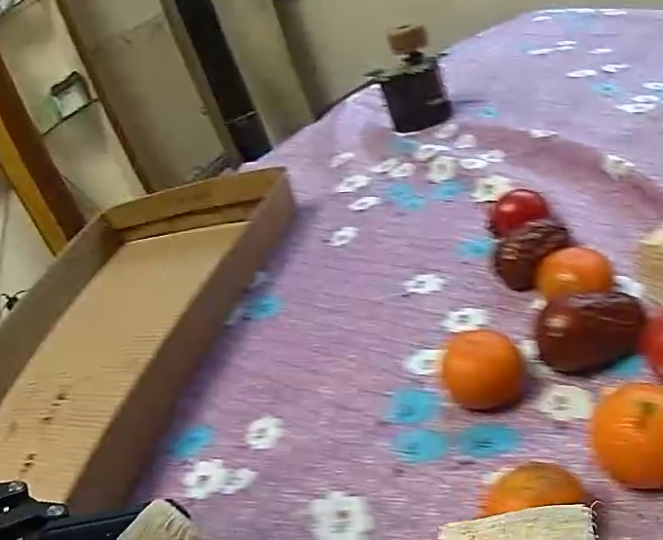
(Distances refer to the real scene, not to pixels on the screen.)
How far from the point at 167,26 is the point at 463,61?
1.814m

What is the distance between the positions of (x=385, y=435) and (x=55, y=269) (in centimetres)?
36.5

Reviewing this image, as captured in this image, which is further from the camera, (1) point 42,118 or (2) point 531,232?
(1) point 42,118

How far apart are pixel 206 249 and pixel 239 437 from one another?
0.702ft

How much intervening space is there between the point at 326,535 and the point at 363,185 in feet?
0.977

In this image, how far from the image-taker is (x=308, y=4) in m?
2.107

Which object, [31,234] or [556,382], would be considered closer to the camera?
[556,382]

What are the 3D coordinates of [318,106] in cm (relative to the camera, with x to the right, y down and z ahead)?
(-8.0, -65.6, 237.7)

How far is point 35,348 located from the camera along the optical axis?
1.460 feet

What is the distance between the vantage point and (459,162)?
41.1cm

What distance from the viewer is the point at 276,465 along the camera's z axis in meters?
0.250

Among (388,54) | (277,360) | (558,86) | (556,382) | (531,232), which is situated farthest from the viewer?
(388,54)

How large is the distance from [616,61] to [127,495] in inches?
21.59

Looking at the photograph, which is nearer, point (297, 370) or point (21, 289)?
point (297, 370)

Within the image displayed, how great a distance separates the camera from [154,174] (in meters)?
2.272

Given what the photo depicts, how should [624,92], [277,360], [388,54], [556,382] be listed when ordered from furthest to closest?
[388,54]
[624,92]
[277,360]
[556,382]

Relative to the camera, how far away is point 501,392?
217mm

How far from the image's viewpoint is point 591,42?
0.604m

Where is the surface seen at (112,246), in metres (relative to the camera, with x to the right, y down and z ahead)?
(-0.206, -0.030, 0.536)

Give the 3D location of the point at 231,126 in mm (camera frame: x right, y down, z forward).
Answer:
(-378, -517, 2103)

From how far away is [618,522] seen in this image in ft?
0.530

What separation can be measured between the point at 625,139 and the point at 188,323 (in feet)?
0.997

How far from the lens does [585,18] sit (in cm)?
69.2
